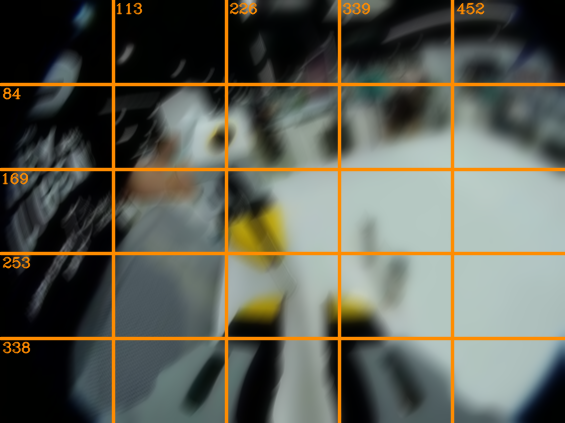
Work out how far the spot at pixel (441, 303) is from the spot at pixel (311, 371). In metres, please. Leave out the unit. 0.160
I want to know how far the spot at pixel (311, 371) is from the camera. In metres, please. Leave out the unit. 0.141
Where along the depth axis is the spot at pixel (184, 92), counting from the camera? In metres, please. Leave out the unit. 2.838
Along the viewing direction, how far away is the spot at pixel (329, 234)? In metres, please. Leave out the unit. 0.309
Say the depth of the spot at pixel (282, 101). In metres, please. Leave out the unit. 4.338
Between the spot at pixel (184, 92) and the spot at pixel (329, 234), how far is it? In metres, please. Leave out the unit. 4.400
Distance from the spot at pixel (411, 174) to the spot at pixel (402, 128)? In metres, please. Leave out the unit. 2.165
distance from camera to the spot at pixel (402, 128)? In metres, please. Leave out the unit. 1.931
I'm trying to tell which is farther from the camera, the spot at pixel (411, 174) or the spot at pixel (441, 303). spot at pixel (411, 174)
